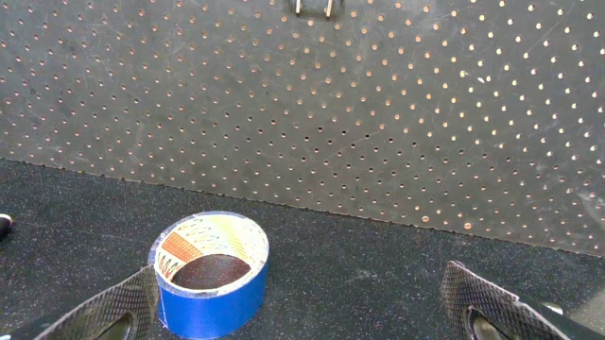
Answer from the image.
### Distance, the surface at x=399, y=56 to the surface at x=52, y=179? (Unit: centimetres) Use a full sentence.
The direct distance between the surface at x=399, y=56 and the surface at x=52, y=179 works out to 41.9 centimeters.

### Distance, the surface at x=293, y=73 to the surface at x=367, y=28? (Unit: centimetres) Use a full sentence.
The direct distance between the surface at x=293, y=73 and the surface at x=367, y=28 works out to 8.1 centimeters.

### Distance, the surface at x=403, y=45 to the surface at x=553, y=89? (Unit: centimetres) Use a full sentence.
The direct distance between the surface at x=403, y=45 and the surface at x=553, y=89 works out to 14.9 centimeters.

### How far away does the surface at x=90, y=164 sit from the point where this was shot? (Unit: centimetres) Use a full sentence.
In camera coordinates, the surface at x=90, y=164 has a depth of 38.5 centimeters.

### What distance is the surface at x=367, y=28 from the camera at? (Unit: centimetres) Use a full sentence.
The camera sees the surface at x=367, y=28 at a depth of 28.6 centimeters.

